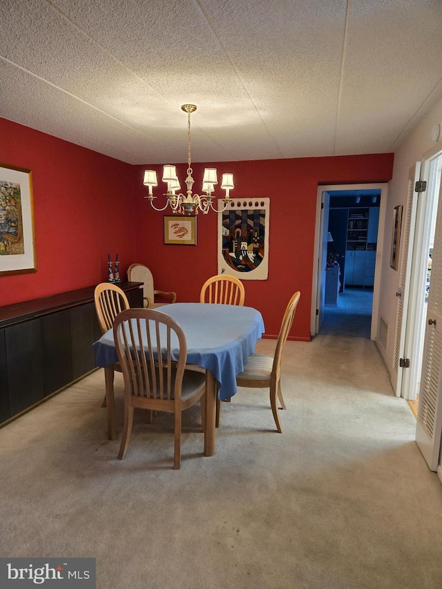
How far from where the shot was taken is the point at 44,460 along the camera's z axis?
2.37m

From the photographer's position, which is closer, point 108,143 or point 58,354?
point 58,354

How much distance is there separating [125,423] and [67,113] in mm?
2471

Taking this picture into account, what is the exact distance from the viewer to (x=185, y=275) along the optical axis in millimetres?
5473

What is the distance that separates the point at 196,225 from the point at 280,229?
1.20 m

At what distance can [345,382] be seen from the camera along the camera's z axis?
364cm

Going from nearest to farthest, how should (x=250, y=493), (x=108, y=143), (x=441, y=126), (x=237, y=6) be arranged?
(x=237, y=6), (x=250, y=493), (x=441, y=126), (x=108, y=143)

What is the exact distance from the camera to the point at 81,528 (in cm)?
182

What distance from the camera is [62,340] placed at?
3.29m

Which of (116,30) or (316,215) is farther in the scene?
(316,215)

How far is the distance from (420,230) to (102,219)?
11.6 feet

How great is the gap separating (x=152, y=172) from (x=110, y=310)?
1.22 metres

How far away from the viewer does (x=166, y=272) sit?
18.2ft

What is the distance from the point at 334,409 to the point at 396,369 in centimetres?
81

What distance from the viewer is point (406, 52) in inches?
78.9

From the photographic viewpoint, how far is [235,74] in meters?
2.29

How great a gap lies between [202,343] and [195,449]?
2.43 feet

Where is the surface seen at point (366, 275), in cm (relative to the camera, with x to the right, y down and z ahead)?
(376, -48, 958)

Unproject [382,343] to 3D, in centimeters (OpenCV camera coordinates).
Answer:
(194, 59, 443)

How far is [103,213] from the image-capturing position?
15.3 feet

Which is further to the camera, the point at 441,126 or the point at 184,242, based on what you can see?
the point at 184,242

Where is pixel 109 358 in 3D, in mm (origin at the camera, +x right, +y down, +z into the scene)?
(-725, 413, 2408)

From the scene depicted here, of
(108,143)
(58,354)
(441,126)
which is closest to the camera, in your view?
(441,126)
